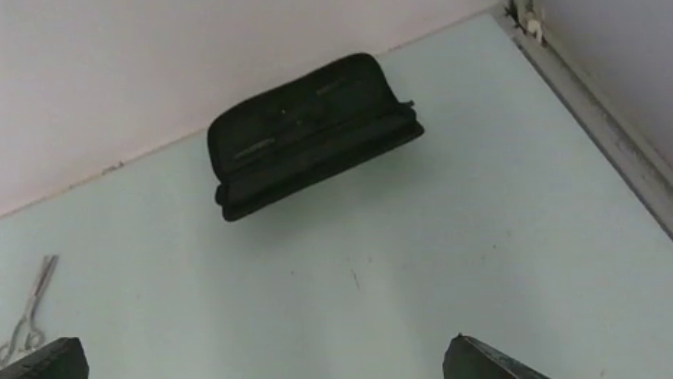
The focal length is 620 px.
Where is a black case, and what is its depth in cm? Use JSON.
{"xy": [313, 127], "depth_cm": 68.7}
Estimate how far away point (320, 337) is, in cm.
55.0
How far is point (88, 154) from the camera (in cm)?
83.1
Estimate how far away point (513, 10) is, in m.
0.744
